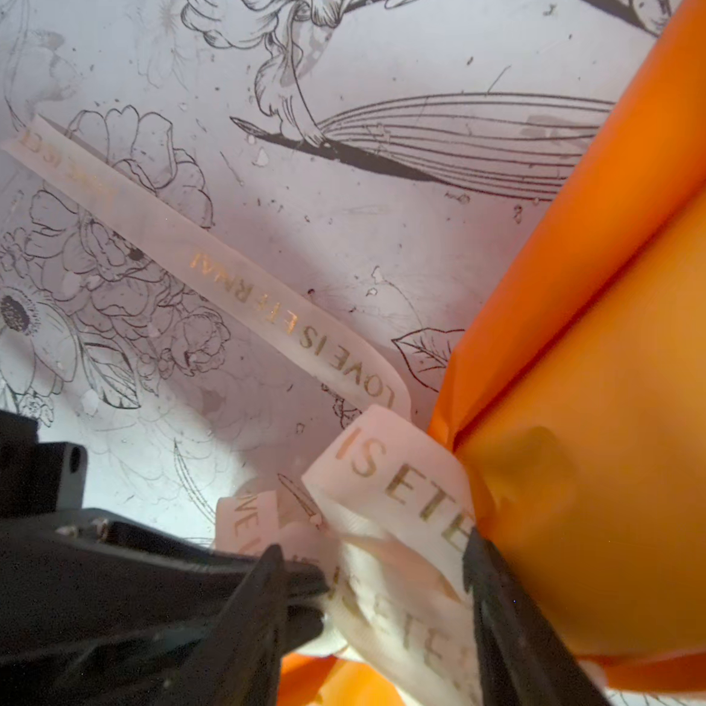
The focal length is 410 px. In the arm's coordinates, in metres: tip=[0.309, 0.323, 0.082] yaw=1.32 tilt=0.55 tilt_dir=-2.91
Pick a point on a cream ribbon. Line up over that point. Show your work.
Cream ribbon: at (296, 327)
Where the gripper would land: (378, 553)
Offset right in the picture ≈ -0.053 m
Offset up in the picture ≈ 0.055 m
Picture right, in the arm's axes = (cos(yaw), sin(yaw)) = (cos(1.32), sin(1.32)) = (0.248, 0.969)
Picture up, in the arm's axes = (-sin(yaw), cos(yaw)) = (-0.969, 0.248)
Move = offset right × picture right + offset up × picture up = -0.053 × (0.248, 0.969) + 0.055 × (-0.969, 0.248) = (-0.066, -0.038) m
Target = tip + move = (0.309, 0.323) + (-0.066, -0.038) = (0.243, 0.285) m
Distance to move = √((-0.066)² + (-0.038)²) = 0.076 m
Lined up before the move (within 0.02 m)? 0.076 ≥ 0.02, so no
